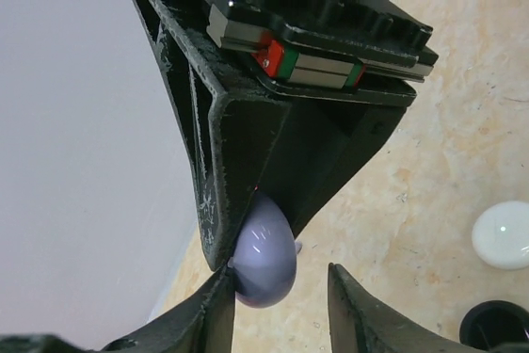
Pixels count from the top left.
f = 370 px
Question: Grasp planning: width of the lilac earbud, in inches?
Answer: 1 inch.

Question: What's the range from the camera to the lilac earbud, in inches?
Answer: 5 inches.

